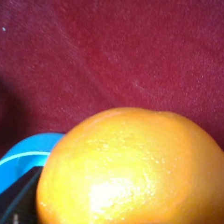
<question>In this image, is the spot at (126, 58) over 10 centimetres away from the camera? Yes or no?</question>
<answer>yes</answer>
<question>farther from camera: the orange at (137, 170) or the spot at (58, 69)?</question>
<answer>the spot at (58, 69)</answer>
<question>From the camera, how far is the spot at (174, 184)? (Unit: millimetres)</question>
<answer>76 millimetres</answer>
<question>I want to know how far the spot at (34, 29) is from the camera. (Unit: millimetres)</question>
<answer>250 millimetres</answer>
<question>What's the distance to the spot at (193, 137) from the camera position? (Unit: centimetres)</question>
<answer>8.7 centimetres</answer>
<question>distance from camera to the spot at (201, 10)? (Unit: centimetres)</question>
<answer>23.8 centimetres</answer>
